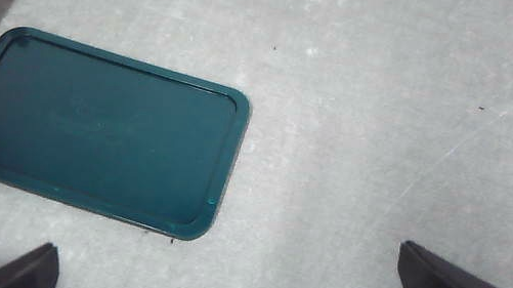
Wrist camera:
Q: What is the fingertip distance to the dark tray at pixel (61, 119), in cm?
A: Roughly 36.3 centimeters
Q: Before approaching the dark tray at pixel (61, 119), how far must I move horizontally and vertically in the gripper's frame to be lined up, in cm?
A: Left: 16.0 centimeters; down: 6.4 centimeters
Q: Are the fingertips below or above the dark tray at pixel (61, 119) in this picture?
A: Below
